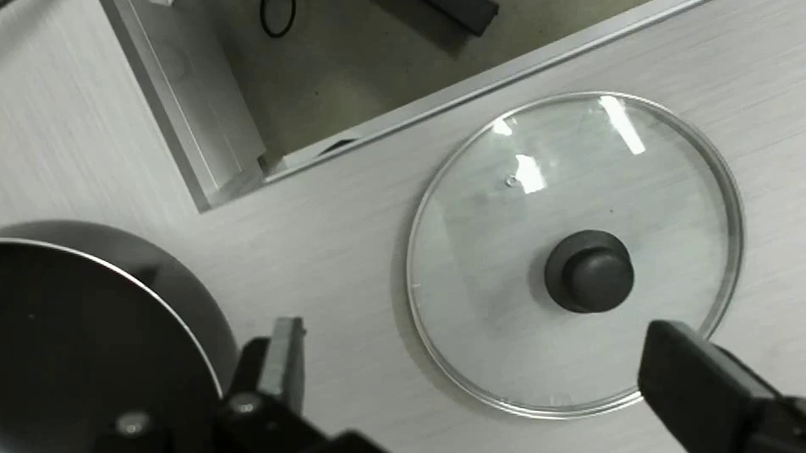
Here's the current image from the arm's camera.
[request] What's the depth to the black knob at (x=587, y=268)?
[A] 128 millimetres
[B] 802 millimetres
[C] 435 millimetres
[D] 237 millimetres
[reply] C
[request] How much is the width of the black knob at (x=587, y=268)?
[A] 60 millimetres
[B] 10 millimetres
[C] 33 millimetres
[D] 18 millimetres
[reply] A
